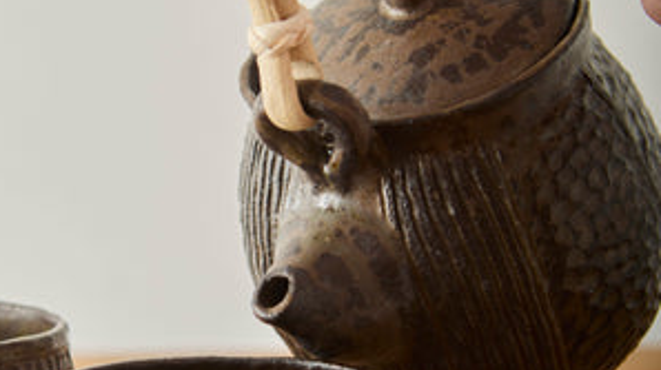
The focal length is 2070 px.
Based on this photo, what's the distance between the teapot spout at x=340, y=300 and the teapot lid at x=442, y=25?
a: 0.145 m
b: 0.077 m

b

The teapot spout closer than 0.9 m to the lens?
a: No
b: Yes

b

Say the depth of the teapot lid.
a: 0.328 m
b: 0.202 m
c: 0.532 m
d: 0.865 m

c

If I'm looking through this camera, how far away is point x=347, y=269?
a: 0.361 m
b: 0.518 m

b

